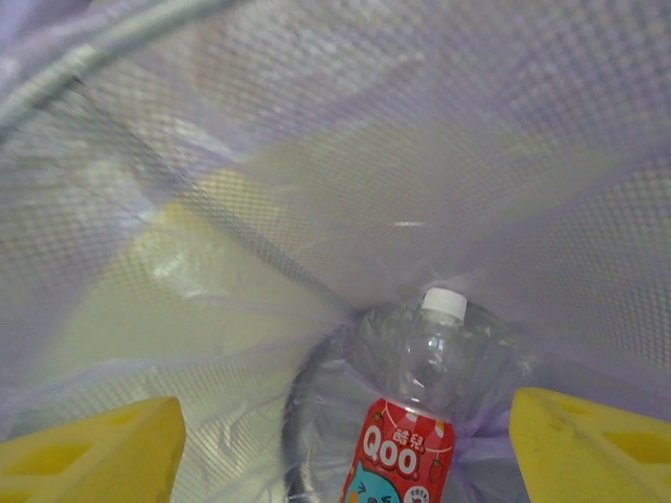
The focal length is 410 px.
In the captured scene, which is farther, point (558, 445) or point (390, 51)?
point (390, 51)

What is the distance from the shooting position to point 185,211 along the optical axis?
15.2 centimetres

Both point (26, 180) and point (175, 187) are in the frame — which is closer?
point (26, 180)

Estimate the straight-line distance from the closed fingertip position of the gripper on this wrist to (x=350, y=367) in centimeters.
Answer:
24.7

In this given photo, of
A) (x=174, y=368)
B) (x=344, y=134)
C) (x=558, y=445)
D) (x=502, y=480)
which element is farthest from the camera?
(x=502, y=480)

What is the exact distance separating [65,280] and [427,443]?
0.212 metres

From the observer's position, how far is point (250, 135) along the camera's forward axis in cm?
12.8

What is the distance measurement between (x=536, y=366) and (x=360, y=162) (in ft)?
0.741

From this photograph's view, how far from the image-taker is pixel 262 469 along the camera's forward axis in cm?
30.8

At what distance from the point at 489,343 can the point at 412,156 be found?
8.33 inches

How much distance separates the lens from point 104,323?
0.163 metres

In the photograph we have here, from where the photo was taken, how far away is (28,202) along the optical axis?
0.115 meters

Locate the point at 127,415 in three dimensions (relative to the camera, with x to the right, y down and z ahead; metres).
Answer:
(-0.042, 0.032, 0.080)

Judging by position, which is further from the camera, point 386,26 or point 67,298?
point 67,298

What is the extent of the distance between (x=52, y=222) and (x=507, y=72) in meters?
0.138

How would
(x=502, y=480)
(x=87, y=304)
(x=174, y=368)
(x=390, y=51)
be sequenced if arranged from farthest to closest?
1. (x=502, y=480)
2. (x=174, y=368)
3. (x=87, y=304)
4. (x=390, y=51)

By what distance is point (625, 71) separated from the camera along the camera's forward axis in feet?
0.333

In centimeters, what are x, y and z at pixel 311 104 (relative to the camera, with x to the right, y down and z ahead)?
(-0.8, -4.3, 11.7)

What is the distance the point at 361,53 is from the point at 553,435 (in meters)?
0.094

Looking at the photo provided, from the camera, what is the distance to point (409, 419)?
0.832 ft

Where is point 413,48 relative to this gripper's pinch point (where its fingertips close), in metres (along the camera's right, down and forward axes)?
(0.017, -0.087, 0.007)

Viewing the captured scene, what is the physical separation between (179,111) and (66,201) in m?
0.045

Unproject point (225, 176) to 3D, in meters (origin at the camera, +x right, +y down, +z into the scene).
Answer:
(-0.040, -0.027, 0.144)

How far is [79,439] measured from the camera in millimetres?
71

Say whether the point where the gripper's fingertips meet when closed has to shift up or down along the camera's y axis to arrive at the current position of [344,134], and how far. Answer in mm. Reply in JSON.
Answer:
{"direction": "up", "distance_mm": 74}

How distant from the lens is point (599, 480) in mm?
63

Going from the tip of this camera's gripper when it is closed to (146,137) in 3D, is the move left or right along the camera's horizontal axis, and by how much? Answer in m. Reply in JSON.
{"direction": "left", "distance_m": 0.058}
